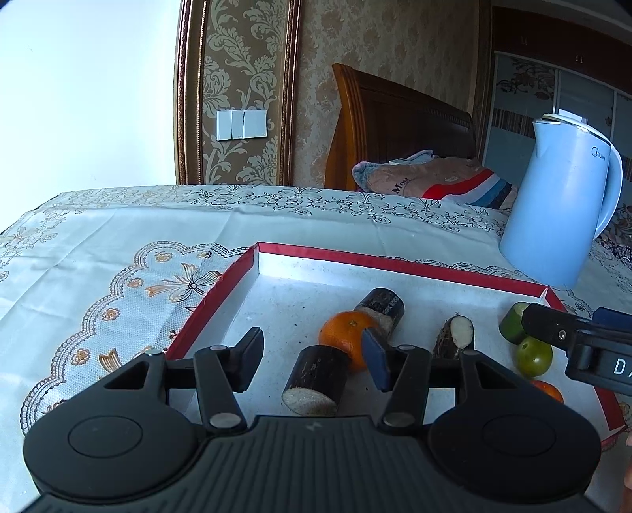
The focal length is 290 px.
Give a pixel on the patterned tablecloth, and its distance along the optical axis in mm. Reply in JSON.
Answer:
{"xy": [118, 256], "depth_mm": 296}

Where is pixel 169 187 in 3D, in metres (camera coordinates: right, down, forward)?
(-0.287, -0.151, 0.530)

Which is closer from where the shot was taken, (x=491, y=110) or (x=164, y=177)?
(x=164, y=177)

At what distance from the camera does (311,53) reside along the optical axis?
2.970ft

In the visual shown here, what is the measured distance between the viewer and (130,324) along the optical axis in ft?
0.692

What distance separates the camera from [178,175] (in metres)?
0.740

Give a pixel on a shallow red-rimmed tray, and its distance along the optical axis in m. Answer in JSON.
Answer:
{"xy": [221, 307], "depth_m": 0.217}

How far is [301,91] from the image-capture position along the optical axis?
3.149 feet

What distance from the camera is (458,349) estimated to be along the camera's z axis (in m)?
0.168

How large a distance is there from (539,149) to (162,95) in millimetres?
832

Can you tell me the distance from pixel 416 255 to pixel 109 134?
0.786 m

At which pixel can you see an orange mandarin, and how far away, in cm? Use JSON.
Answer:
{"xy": [344, 335], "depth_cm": 18.4}

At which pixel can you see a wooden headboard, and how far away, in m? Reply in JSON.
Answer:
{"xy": [395, 118], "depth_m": 1.260}

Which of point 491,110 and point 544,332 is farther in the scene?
point 491,110

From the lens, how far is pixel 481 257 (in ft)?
1.199

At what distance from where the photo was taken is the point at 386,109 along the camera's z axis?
1.190 metres

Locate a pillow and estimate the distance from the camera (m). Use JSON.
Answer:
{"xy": [426, 177], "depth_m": 1.093}

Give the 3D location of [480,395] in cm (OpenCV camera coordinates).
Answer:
(4.4, 3.5, 6.3)

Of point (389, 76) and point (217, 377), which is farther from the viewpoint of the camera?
point (389, 76)

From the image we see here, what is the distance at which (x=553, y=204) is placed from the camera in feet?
0.950

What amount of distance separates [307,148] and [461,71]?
5.995 feet

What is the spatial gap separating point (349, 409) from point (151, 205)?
1.448 feet
